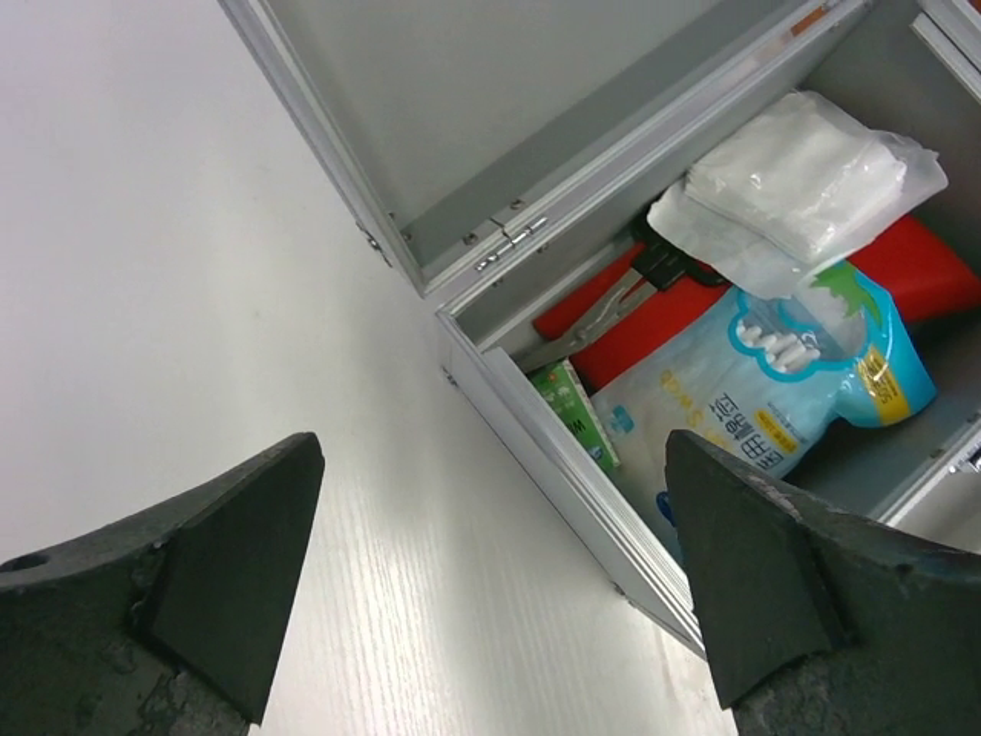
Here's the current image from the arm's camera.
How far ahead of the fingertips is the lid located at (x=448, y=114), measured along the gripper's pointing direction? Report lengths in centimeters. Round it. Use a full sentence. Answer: Counting only the direction the gripper points, the lid located at (x=448, y=114) is ahead of the jaw tips by 12 centimetres.
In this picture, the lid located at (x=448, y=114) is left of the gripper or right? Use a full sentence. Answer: Relative to the end effector, the lid located at (x=448, y=114) falls on the left.
